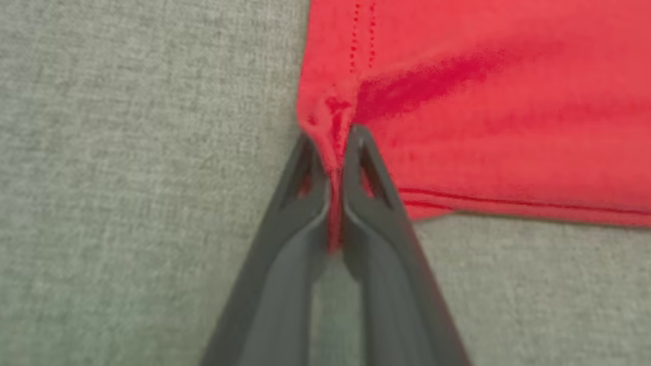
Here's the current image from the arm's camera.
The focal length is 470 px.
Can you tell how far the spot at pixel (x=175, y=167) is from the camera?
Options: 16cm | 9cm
9cm
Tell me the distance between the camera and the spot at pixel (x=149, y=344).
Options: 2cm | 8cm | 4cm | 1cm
8cm
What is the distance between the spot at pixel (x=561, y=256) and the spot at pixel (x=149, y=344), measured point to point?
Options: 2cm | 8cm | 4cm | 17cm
8cm
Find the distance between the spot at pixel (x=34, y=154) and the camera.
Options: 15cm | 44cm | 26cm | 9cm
9cm
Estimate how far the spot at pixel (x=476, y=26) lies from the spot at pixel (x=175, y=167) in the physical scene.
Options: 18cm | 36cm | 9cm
9cm
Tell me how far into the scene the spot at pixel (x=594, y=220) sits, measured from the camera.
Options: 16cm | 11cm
11cm
